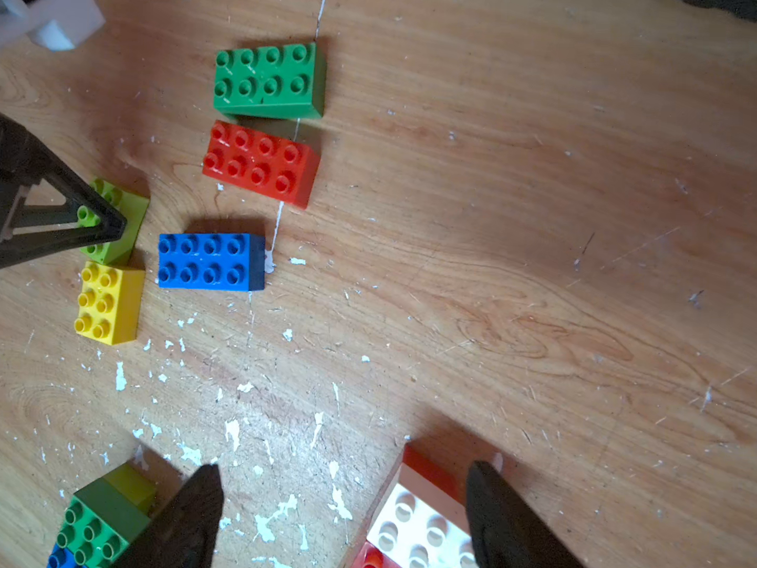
If you counted objects on each side of the photo's vertical midline, which side's count, right or left, would leave out the blue brick at pixel 204,261?
a: right b: left
Answer: a
To check whether a tray fits between them, you run a ruler from the yellow brick at pixel 112,285 toward the green brick at pixel 270,80. Which way in the picture does it point, left or right?
a: right b: left
Answer: a
Trimming the picture from its left side, which would disappear sooner: the green brick at pixel 270,80 or the yellow brick at pixel 112,285?
a: the yellow brick b: the green brick
Answer: a
Reading the image line by line, starting at the top like a page of text, which of the green brick at pixel 270,80 or the yellow brick at pixel 112,285 comes later?
a: the green brick b: the yellow brick
Answer: b
